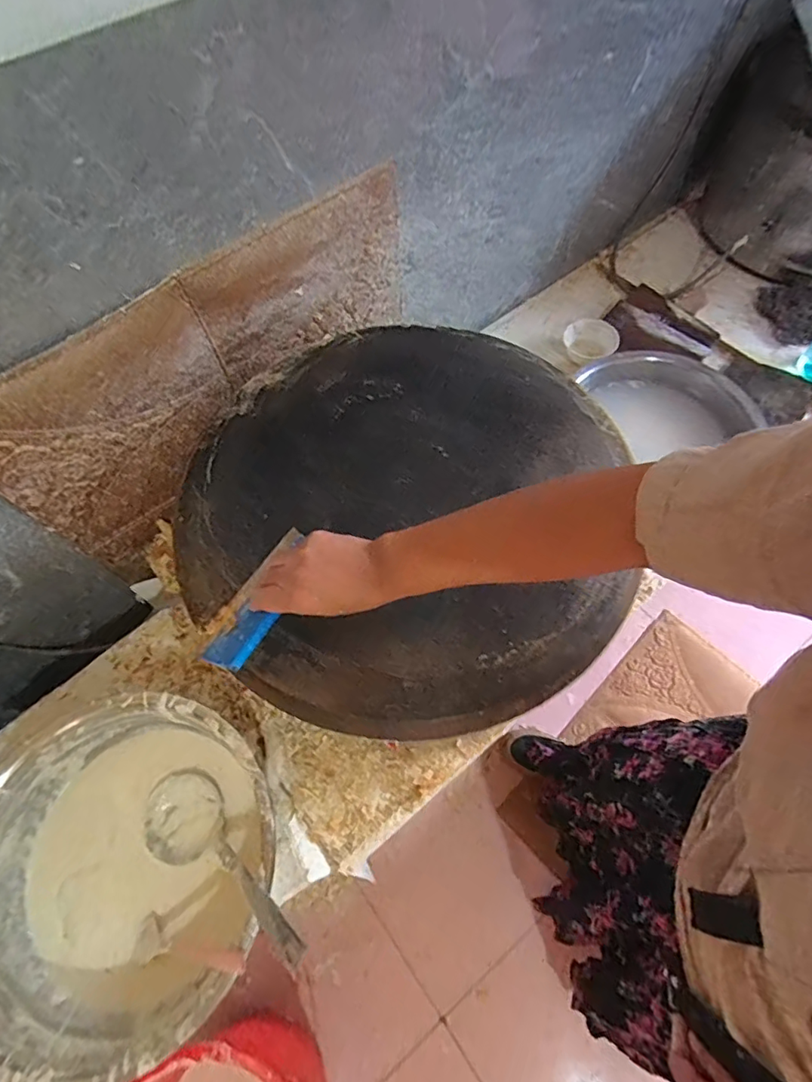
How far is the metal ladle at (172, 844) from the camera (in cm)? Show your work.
Endpoints: (170, 772), (168, 947)
Physical size ≈ 21.9 cm
Size in pixels = √((170 - 168)² + (947 - 772)²) = 175 px
Focal length ≈ 510 px
Distance = focal length × physical size / size in pixels = 510 × 21.9 / 175 = 63.8 cm
